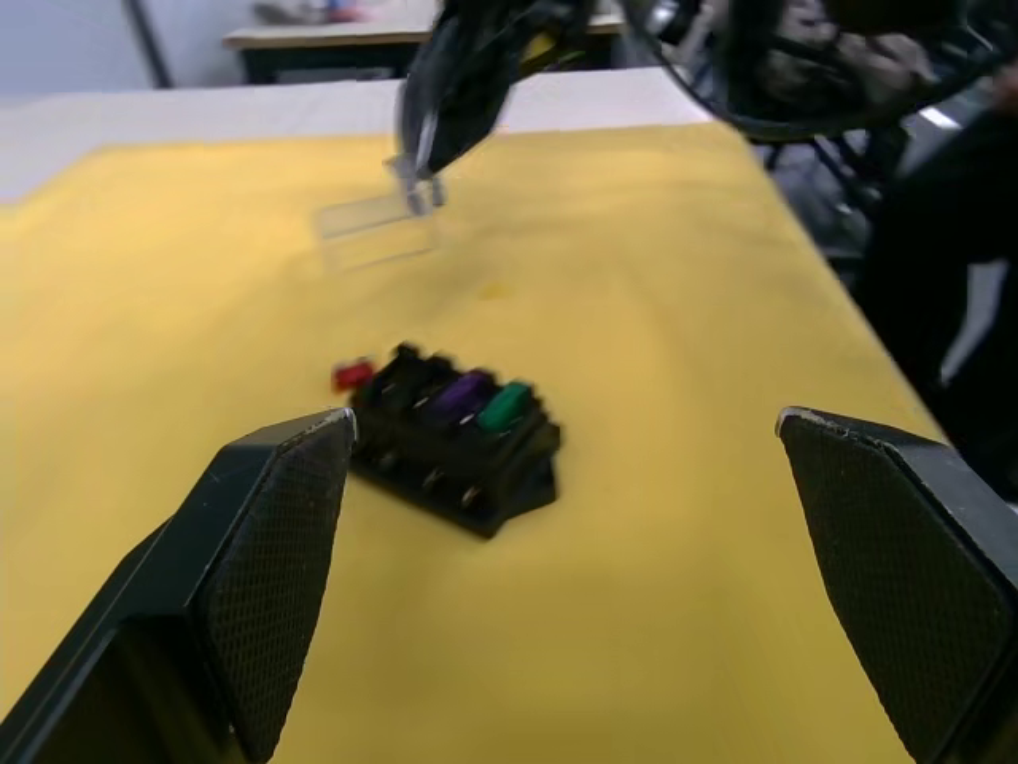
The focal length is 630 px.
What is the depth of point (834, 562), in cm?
8.6
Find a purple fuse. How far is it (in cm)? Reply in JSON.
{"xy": [462, 392], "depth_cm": 18.9}
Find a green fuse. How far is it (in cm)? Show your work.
Position in the image: (508, 406)
Opposite edges: (484, 430), (529, 385)
Span in the image = sqrt((529 - 484)^2 + (430 - 385)^2) = 64 px
Real span: about 1.9 cm
Depth = focal length * real span / span in the image = 630 * 1.9 / 64 = 18.7 cm
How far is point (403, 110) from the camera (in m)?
0.222
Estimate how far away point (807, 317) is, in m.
0.262
